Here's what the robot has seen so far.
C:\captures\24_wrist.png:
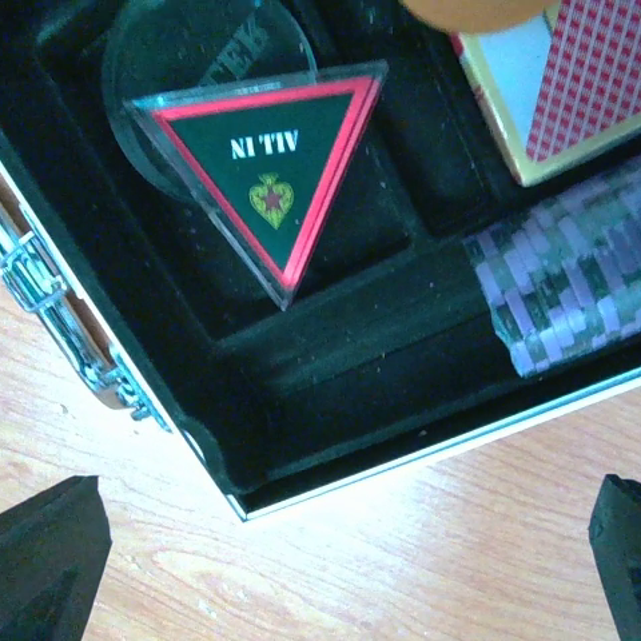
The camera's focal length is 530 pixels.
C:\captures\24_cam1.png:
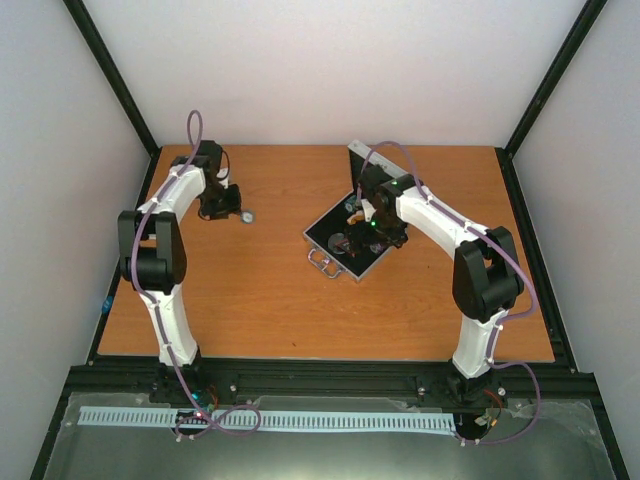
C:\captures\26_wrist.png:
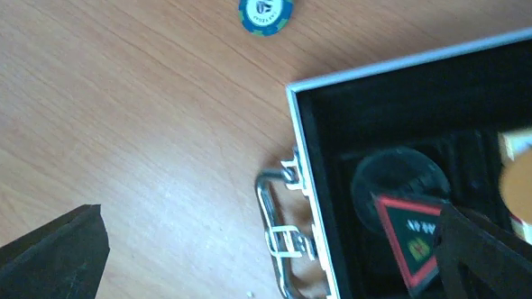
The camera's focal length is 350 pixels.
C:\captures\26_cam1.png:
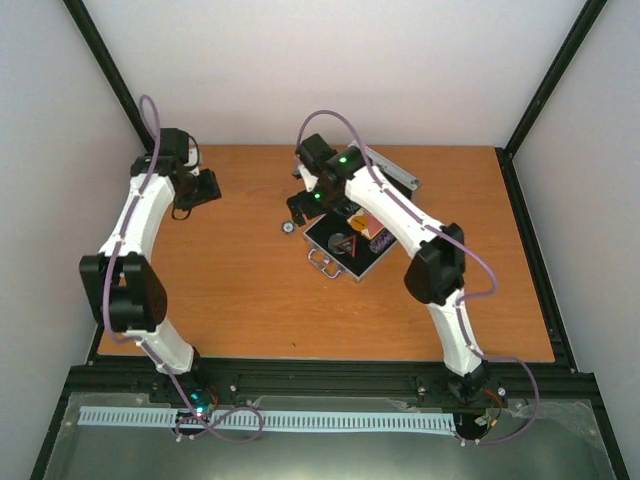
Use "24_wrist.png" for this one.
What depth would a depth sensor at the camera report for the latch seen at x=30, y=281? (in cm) about 17.0 cm
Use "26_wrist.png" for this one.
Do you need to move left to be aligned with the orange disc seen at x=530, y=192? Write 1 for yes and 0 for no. 0
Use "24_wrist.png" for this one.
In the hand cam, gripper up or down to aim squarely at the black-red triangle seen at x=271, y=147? up
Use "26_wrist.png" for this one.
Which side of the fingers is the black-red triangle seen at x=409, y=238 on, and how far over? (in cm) right by 8.8 cm
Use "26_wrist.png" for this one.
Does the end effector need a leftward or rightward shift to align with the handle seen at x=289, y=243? right
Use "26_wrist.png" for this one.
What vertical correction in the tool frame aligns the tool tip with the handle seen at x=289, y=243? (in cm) down by 12.0 cm
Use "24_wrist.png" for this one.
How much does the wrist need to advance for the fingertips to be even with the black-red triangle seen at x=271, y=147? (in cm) about 7.5 cm
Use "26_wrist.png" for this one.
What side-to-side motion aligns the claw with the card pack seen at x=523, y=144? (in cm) right by 14.5 cm
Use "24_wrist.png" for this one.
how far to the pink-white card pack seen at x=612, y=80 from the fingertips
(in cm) about 10.9 cm
